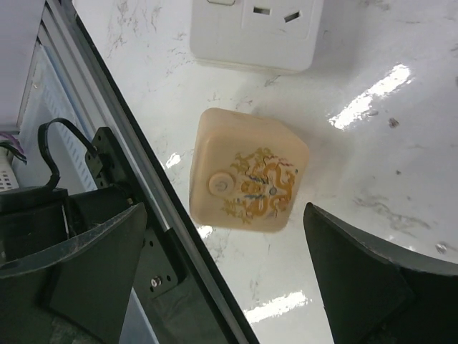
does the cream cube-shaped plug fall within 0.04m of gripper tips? Yep
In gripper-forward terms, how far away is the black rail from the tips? About 0.019m
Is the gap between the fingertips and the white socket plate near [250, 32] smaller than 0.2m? Yep
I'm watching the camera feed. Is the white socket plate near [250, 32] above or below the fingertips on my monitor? Above
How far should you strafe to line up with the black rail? Left 0.020m
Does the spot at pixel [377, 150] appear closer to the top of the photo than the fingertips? Yep
